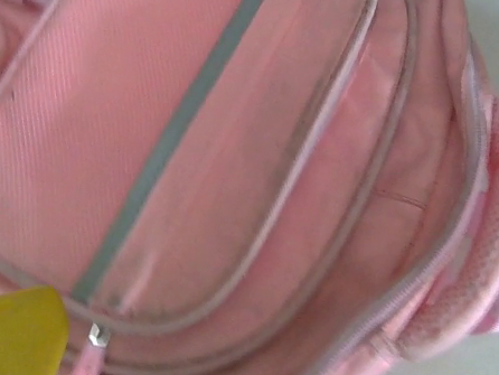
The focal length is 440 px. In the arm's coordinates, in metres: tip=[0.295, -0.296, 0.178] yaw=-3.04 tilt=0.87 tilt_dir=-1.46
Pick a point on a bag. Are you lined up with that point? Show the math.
Bag: pixel (214, 118)
Spot straight below the gripper: (288, 319)
Error right in the image: about -0.032 m
Error up in the image: about 0.083 m
Image right, in the arm's axes = (cos(yaw), sin(yaw)) = (cos(-3.04), sin(-3.04)) = (-0.995, -0.101)
Image up, in the arm's axes = (-sin(yaw), cos(yaw)) = (0.101, -0.995)
Move = error right * image right + error up * image up = -0.032 * (-0.995, -0.101) + 0.083 * (0.101, -0.995) = (0.040, -0.079) m
New position = tip + move = (0.295, -0.296) + (0.040, -0.079) = (0.335, -0.375) m
Distance to move = sqrt(0.040^2 + (-0.079)^2) = 0.089 m
Lined up (within 0.02 m)? 0.089 >= 0.02, so no
